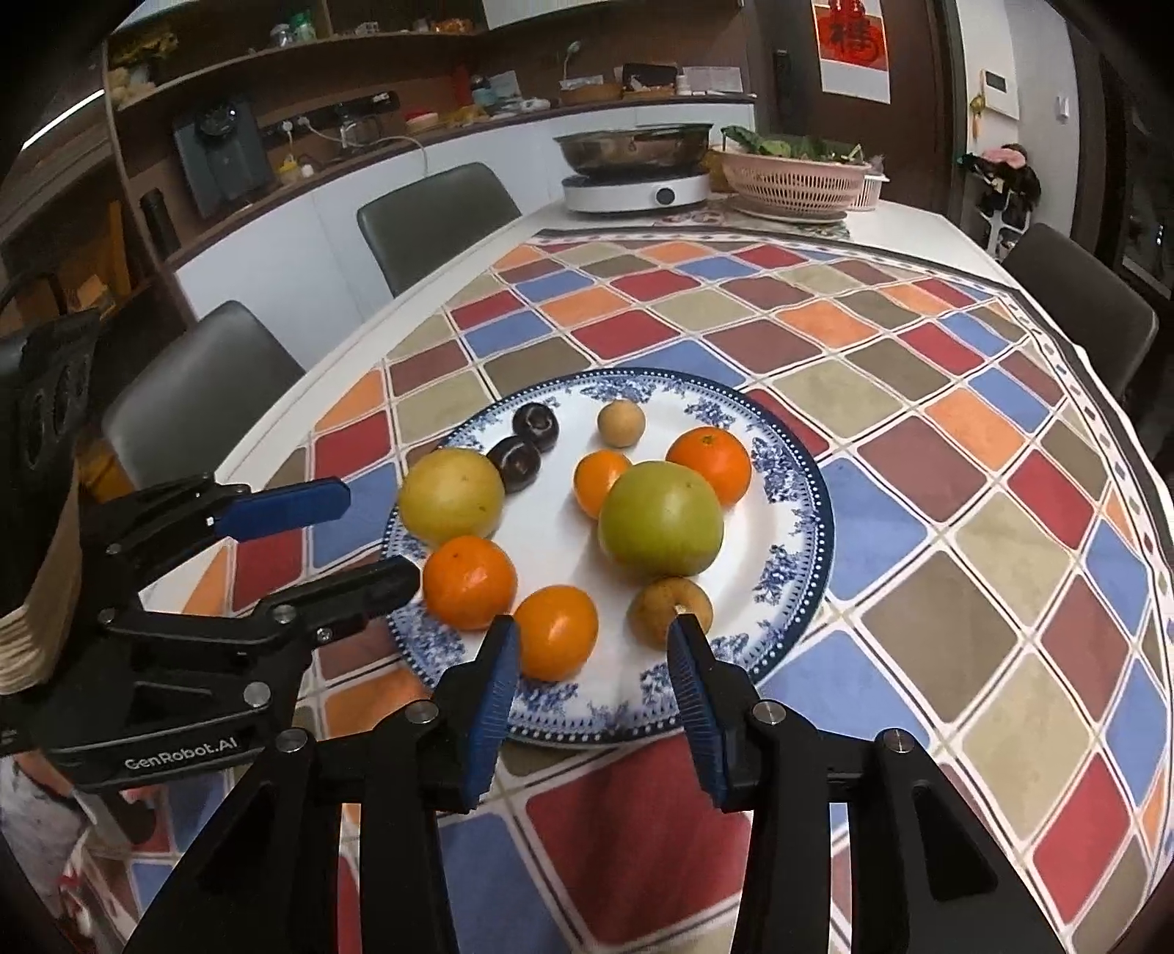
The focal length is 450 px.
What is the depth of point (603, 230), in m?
0.560
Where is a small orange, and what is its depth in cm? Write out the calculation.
Pixel: (470, 577)
Edges: (469, 536), (469, 630)
Size in pixels = 630 − 536 = 94 px
Physical size ≈ 3.8 cm
Depth = focal length × physical size ÷ size in pixels = 450 × 3.8 ÷ 94 = 18.2 cm
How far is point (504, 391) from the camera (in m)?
0.308
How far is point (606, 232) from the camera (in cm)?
54.8
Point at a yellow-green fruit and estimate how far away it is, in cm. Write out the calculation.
Pixel: (454, 494)
Edges: (398, 506), (503, 484)
Size in pixels = √((503 − 398)² + (506 − 484)²) = 107 px
Physical size ≈ 4.9 cm
Depth = focal length × physical size ÷ size in pixels = 450 × 4.9 ÷ 107 = 20.6 cm
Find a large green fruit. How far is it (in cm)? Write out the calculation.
Pixel: (662, 525)
Edges: (605, 500), (722, 538)
Size in pixels = √((722 − 605)² + (538 − 500)²) = 123 px
Physical size ≈ 4.6 cm
Depth = focal length × physical size ÷ size in pixels = 450 × 4.6 ÷ 123 = 16.8 cm
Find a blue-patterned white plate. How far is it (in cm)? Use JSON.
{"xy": [764, 584], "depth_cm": 17.1}
